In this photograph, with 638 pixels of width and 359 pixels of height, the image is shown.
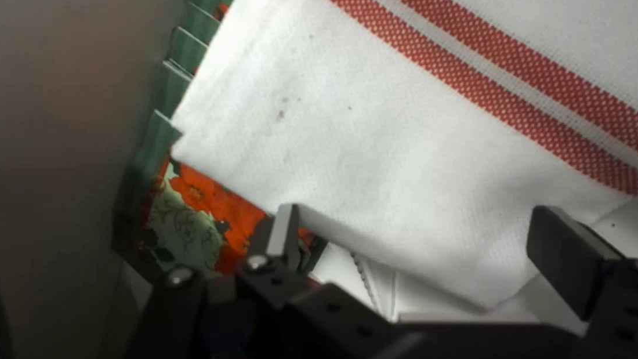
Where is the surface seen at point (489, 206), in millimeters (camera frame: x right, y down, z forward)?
(62, 10, 154)

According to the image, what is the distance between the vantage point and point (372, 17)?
14.5cm

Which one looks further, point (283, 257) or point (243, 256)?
point (243, 256)

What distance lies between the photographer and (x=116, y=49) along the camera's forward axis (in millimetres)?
199

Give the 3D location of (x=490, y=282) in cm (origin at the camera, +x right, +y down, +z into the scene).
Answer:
(6.8, 4.1, 16.7)

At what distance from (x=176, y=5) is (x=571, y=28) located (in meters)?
0.172

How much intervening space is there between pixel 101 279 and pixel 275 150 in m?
0.218

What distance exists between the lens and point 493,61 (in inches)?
5.56

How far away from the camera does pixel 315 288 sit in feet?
0.324

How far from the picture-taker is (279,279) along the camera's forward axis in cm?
11.0

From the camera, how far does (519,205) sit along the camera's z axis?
0.153 meters

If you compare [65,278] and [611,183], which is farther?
[65,278]

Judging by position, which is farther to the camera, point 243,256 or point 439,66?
point 243,256

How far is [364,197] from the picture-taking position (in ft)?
0.532

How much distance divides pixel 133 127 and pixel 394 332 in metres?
0.203

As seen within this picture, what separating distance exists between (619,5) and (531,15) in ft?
0.078

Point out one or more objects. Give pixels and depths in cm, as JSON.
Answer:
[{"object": "towel", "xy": [423, 124], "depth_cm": 15.2}]

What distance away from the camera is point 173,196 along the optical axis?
0.811ft
